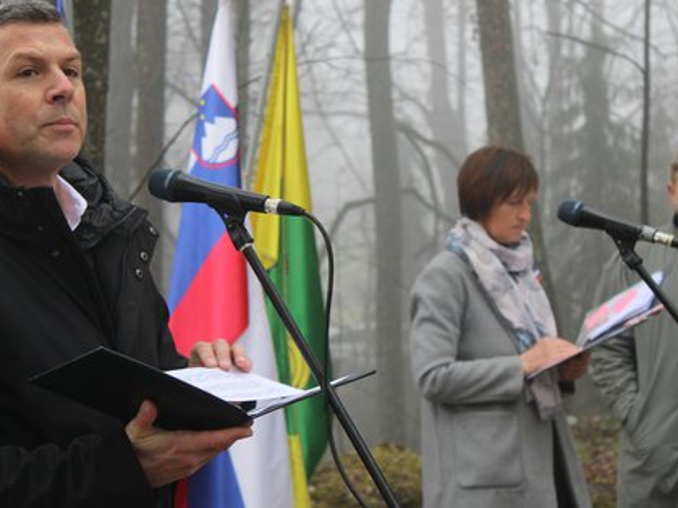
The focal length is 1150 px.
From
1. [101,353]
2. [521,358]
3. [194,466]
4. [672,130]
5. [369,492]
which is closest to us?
[101,353]

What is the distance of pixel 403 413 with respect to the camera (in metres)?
15.4

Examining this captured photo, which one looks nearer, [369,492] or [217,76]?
[217,76]

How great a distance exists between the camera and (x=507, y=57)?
1001 cm

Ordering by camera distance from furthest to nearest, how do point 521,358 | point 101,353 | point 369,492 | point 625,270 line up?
point 369,492 → point 625,270 → point 521,358 → point 101,353

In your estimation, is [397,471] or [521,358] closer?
[521,358]

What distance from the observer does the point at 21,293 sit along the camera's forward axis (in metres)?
1.92

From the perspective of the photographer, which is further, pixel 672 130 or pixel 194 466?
pixel 672 130

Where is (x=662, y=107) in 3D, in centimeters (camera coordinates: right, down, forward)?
(471, -213, 1685)

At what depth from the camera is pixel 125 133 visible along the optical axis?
13638 mm

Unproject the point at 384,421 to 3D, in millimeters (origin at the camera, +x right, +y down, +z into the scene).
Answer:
(605, 2244, 15534)

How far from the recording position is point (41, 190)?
1967 millimetres

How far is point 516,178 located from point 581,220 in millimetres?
912

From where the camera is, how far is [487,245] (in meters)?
3.74

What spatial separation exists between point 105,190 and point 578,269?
12.7 metres

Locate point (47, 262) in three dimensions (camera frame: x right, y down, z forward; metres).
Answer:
(-0.51, 0.02, 2.00)

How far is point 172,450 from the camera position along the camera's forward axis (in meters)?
1.90

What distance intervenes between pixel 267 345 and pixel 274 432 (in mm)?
340

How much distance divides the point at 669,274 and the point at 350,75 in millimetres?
12592

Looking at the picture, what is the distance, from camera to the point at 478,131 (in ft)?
58.9

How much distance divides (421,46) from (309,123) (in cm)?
223

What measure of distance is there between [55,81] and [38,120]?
8 cm

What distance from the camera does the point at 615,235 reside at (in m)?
2.73
